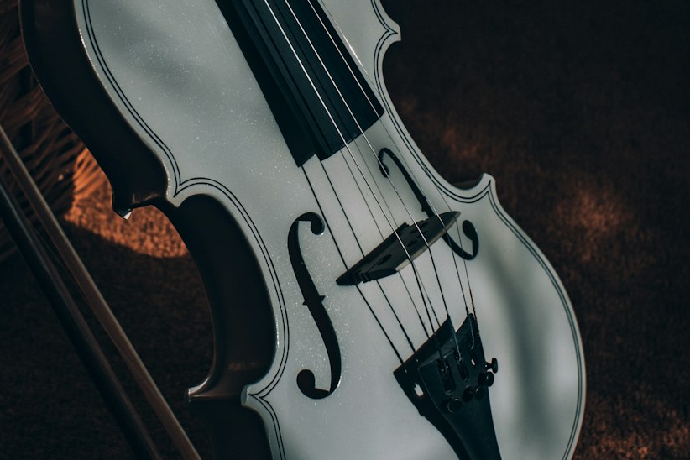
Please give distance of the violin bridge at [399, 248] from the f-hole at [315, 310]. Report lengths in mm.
48

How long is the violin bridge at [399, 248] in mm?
56

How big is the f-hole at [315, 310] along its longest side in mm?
71

